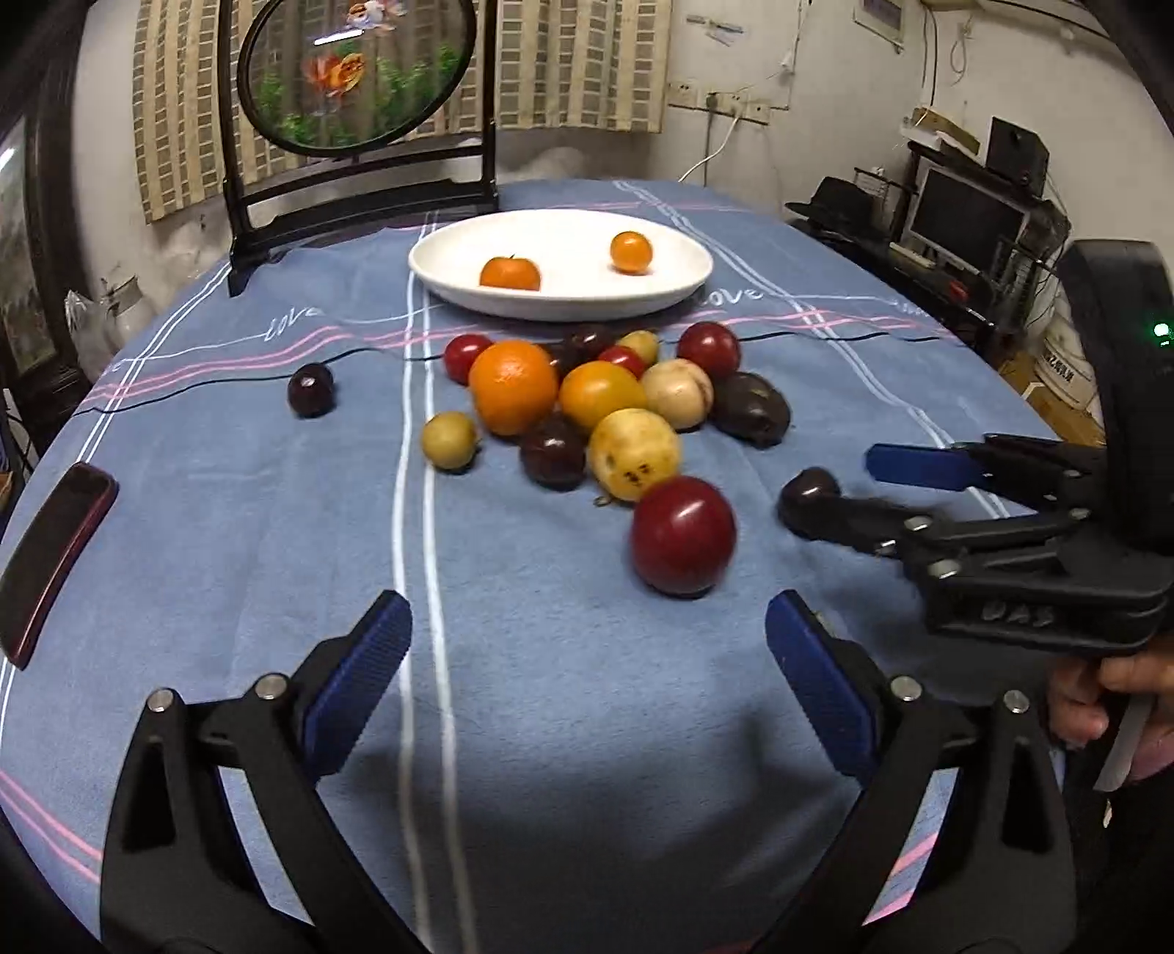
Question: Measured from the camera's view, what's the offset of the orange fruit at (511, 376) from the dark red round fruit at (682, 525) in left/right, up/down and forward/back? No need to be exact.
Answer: 65mm to the left, 60mm up, 55mm forward

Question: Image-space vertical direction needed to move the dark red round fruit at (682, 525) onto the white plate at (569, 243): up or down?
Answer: up

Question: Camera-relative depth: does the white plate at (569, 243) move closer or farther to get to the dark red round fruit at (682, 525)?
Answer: closer

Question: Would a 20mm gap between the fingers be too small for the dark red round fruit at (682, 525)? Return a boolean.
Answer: true

